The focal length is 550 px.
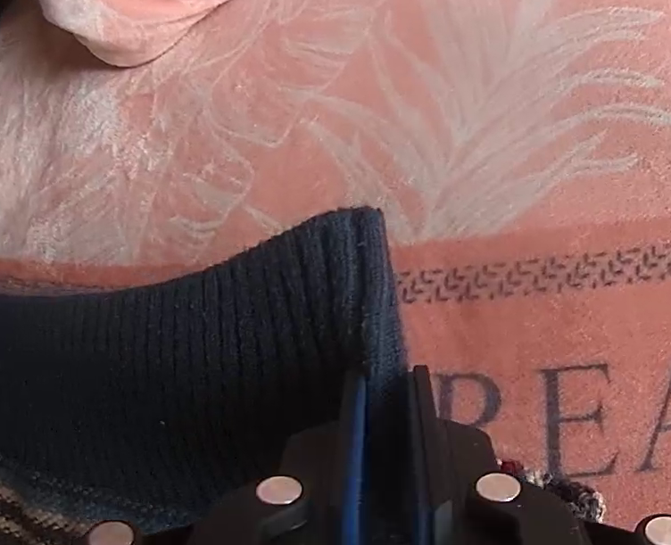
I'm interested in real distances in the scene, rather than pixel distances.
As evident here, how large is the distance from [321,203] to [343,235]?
0.109m

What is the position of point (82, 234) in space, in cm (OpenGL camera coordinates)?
(-15.5, 2.2, -31.0)

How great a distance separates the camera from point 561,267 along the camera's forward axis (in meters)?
0.192

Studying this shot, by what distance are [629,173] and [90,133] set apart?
0.325 meters

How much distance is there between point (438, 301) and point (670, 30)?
0.545ft

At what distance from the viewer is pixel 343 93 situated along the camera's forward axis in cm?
26.2

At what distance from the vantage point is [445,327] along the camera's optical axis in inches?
8.04

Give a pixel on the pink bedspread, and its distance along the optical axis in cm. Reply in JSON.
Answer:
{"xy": [563, 61], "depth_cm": 21.7}

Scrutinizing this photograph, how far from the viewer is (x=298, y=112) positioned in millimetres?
270

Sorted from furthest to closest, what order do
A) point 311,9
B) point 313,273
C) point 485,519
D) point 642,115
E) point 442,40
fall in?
point 311,9 → point 442,40 → point 642,115 → point 313,273 → point 485,519

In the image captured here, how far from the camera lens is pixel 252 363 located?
146 millimetres

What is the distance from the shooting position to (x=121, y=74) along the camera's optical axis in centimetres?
35.1

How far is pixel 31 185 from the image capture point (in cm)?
35.4

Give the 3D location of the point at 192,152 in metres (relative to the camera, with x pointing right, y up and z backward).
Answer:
(-0.081, 0.066, -0.294)

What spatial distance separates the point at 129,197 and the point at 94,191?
0.115ft

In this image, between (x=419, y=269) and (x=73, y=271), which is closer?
(x=419, y=269)

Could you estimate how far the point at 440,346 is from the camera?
20.3 cm

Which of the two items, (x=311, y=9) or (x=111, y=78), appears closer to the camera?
(x=311, y=9)
